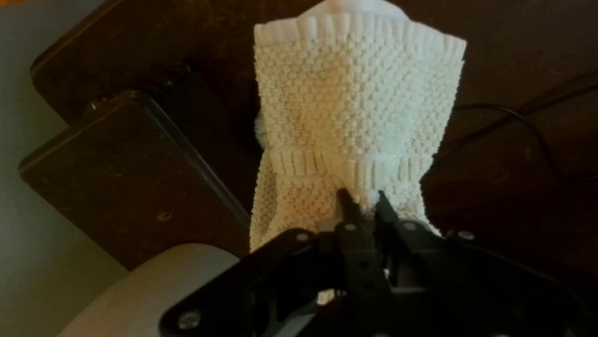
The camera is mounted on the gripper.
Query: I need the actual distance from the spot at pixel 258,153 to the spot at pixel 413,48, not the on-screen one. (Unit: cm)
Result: 36.0 cm
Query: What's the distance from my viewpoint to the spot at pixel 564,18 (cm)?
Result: 34.1 cm
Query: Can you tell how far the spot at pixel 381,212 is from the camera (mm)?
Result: 146 mm
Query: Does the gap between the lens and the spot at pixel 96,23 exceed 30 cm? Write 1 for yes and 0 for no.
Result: 1
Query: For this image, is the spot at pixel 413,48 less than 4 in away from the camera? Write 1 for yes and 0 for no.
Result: 0
